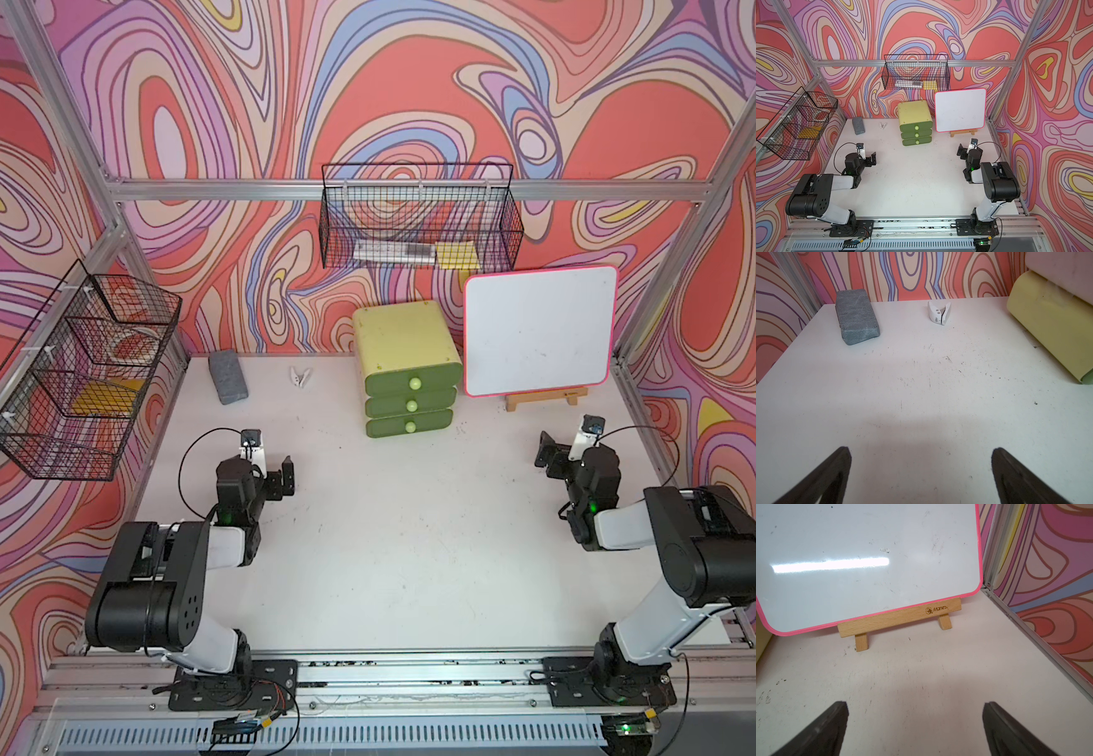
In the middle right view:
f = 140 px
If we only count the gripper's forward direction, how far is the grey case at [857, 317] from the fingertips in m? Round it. About 0.23 m.
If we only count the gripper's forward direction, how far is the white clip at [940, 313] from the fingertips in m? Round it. About 0.25 m.
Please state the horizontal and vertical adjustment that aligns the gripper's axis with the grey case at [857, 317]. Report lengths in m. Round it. 0.13 m to the left and 0.06 m up to line up with the grey case at [857, 317].
